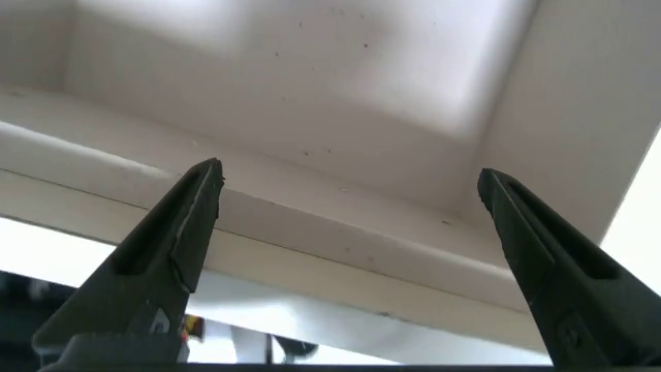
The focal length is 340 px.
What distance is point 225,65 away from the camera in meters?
0.253

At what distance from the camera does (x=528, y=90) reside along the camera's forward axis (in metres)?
0.237

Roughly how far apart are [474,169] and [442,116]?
52 millimetres

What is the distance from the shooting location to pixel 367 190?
10.56 inches

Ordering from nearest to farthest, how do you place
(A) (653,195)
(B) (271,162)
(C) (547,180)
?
(A) (653,195), (C) (547,180), (B) (271,162)

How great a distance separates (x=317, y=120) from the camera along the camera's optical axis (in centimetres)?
26.7

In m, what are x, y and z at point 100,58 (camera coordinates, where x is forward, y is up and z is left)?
(0.245, 0.092, 0.167)

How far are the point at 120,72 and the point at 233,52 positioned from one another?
0.085m

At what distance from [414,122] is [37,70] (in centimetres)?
26.8

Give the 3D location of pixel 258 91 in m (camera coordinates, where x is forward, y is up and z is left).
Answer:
(0.258, 0.071, 0.054)

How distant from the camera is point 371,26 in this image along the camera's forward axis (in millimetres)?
258

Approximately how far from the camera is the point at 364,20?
0.256m

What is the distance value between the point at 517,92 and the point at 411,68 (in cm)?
8.0

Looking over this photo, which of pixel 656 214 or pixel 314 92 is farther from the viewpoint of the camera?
pixel 314 92

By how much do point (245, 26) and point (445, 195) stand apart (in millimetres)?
208

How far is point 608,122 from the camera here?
169mm

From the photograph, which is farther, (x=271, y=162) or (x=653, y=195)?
(x=271, y=162)

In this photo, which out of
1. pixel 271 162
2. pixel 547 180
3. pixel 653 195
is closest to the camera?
pixel 653 195

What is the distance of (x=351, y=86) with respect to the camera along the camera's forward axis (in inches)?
10.42

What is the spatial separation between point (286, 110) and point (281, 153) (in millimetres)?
34

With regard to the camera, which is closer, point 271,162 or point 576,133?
point 576,133

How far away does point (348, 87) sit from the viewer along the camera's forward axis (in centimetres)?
26.5

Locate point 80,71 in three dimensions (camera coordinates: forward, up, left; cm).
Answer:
(24.6, 8.3, 18.3)
